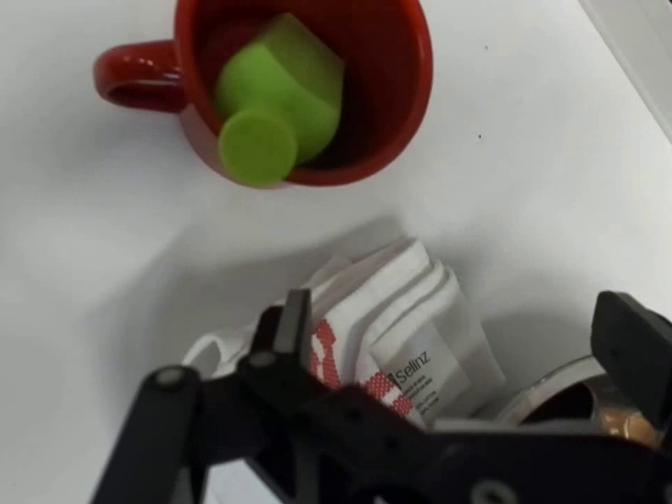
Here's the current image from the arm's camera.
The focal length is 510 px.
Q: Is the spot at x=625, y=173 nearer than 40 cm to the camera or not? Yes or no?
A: yes
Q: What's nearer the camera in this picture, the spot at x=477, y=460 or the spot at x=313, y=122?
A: the spot at x=477, y=460
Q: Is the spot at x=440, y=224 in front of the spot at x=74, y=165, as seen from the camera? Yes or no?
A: no
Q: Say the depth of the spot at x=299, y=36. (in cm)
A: about 21.4 cm
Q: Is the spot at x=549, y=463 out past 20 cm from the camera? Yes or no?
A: no
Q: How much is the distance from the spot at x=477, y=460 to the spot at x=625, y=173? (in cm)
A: about 32.3 cm
